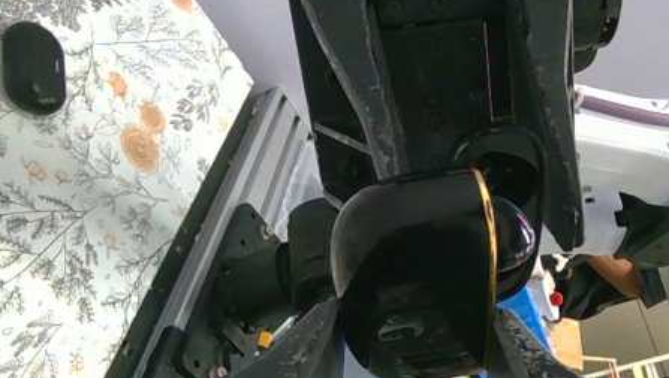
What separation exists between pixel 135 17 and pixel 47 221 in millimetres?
244

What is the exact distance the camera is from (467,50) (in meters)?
0.208

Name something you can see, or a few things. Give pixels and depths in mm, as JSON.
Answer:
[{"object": "charging case", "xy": [413, 269], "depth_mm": 120}]

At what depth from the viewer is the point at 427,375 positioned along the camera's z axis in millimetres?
135

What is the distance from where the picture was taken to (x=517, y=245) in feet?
0.426

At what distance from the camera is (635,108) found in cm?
39.8

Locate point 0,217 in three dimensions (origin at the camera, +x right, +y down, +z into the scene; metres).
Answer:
(-0.200, 0.019, 0.419)

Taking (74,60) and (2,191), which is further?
(74,60)

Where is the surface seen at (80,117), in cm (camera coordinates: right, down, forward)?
(-18.5, -5.2, 50.9)

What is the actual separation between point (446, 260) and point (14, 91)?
16.27 inches

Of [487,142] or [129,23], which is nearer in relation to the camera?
[487,142]

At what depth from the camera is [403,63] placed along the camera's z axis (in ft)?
0.696

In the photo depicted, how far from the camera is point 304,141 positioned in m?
0.814

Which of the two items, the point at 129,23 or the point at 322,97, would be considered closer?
the point at 322,97

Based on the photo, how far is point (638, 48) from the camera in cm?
70.9

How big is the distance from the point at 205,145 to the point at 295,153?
0.559ft

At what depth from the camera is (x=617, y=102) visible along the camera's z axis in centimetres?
39.8
